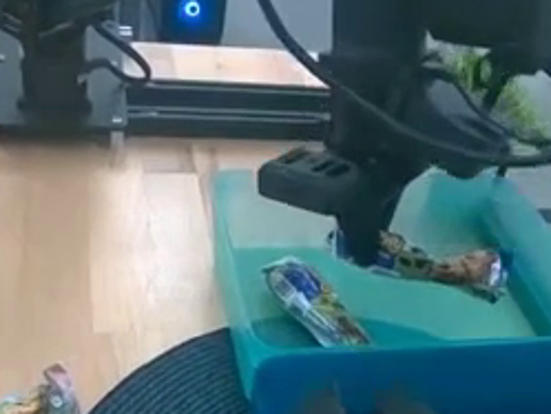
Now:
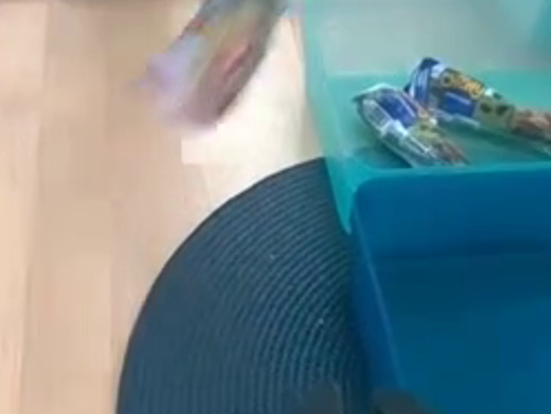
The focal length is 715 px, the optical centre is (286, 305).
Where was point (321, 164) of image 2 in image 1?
[227, 334]
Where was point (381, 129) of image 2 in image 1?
[286, 300]
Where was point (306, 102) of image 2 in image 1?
[213, 275]
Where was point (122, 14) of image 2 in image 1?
[42, 183]
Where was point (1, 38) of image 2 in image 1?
out of view
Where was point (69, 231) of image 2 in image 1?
out of view
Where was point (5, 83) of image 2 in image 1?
out of view
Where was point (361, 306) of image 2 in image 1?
out of view
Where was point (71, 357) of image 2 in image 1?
out of view
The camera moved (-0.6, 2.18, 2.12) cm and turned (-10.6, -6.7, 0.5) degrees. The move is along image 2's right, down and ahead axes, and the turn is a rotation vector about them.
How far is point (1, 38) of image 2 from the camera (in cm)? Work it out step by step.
Same point in image 1: out of view, so can't triangulate
Depth by eye ≈ 55.2 cm
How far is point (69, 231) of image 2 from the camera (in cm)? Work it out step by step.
Same point in image 1: out of view, so can't triangulate
Depth by eye ≈ 44.4 cm
